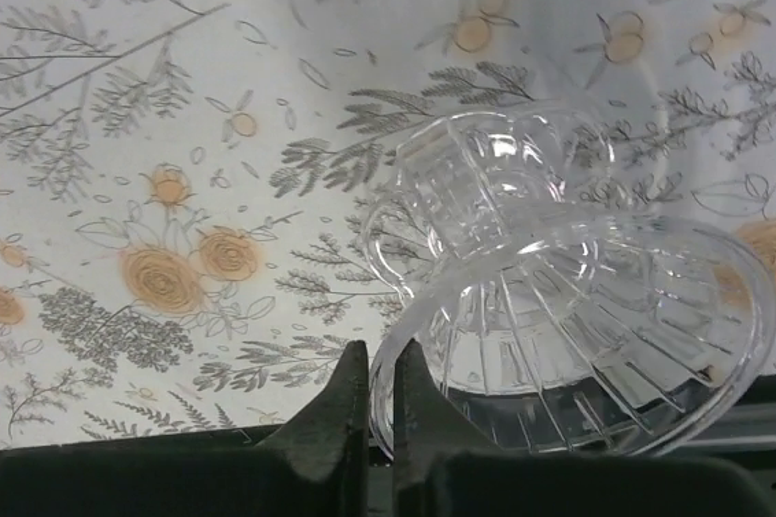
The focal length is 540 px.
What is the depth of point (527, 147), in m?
0.192
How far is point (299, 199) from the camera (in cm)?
22.0
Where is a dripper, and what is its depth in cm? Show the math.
Position in the image: (576, 322)
Edge pixels: (382, 279), (770, 277)
Apparent span = √((770 - 382)² + (279 - 277)²) = 388 px
Real span ≈ 15.4 cm
Depth = focal length × real span / apparent span = 540 × 15.4 / 388 = 21.4 cm
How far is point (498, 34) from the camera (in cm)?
17.1
